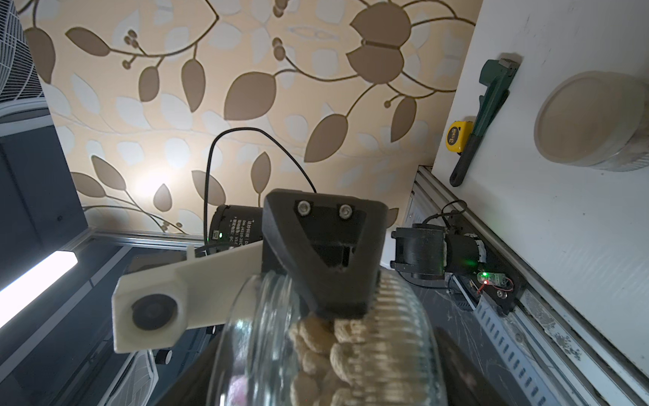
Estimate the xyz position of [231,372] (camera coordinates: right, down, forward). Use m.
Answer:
(-0.027, 0.045, 0.074)

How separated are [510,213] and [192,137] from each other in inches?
28.49

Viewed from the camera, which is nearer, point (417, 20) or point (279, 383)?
point (279, 383)

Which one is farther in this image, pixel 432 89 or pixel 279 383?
pixel 432 89

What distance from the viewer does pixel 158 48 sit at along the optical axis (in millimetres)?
581

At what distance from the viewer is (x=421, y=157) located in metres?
0.70

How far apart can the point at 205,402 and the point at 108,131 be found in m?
0.84

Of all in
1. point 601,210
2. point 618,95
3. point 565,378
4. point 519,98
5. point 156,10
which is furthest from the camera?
point 156,10

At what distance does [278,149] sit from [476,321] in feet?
1.85

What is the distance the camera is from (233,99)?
2.071ft

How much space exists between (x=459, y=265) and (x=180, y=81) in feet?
2.32

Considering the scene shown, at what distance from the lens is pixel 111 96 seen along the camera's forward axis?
631 mm

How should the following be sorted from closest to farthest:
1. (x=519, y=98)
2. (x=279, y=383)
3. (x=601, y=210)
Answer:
(x=279, y=383), (x=601, y=210), (x=519, y=98)

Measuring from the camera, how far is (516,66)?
0.39 m

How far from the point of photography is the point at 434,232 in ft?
1.33

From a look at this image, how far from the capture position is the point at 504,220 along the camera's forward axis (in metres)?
0.40

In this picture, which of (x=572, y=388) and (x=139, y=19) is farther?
(x=139, y=19)

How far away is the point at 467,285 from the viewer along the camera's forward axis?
1.487ft

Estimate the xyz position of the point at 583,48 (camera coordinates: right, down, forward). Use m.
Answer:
(0.307, -0.170, 0.296)

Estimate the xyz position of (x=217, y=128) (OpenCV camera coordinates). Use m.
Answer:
(-0.279, -0.182, 0.666)

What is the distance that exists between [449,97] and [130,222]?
0.99 m

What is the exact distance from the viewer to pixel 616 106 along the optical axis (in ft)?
0.67

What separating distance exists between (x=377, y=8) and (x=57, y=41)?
2.385 ft
